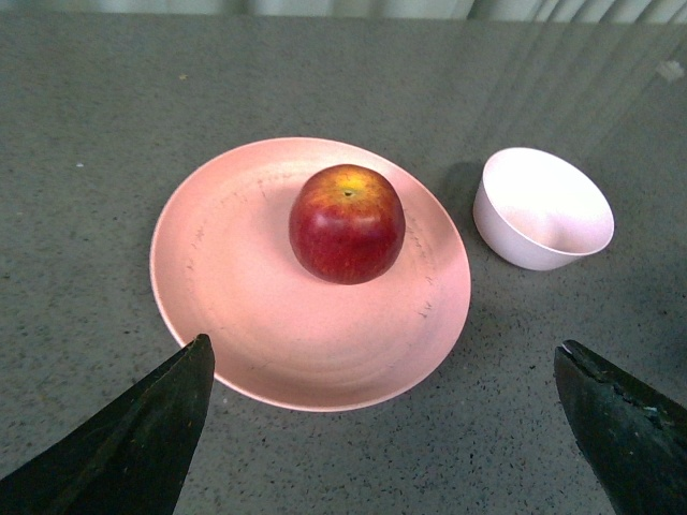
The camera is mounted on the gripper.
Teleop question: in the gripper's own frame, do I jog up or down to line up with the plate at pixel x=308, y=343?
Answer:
down
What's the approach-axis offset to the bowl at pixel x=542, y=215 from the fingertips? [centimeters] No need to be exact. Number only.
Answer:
29
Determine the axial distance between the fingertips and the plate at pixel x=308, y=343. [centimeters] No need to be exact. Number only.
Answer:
14
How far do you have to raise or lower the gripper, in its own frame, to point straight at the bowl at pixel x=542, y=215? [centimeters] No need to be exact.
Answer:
down: 9
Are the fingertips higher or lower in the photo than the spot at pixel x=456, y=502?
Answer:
higher
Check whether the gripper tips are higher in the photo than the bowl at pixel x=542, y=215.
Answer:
no
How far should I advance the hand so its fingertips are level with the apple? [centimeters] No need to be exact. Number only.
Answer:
16
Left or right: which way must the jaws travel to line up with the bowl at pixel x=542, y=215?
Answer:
right
